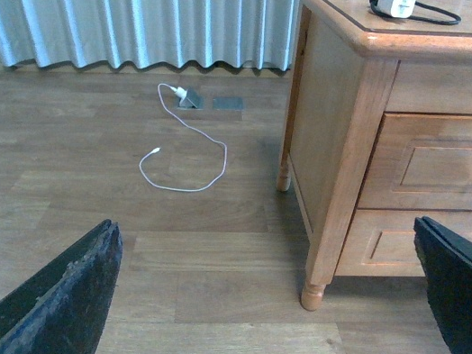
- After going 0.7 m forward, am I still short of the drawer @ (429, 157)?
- no
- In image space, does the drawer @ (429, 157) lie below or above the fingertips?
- above
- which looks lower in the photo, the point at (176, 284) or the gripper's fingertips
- the point at (176, 284)
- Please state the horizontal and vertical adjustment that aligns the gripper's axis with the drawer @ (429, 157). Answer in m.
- 0.254 m to the right; 0.160 m down
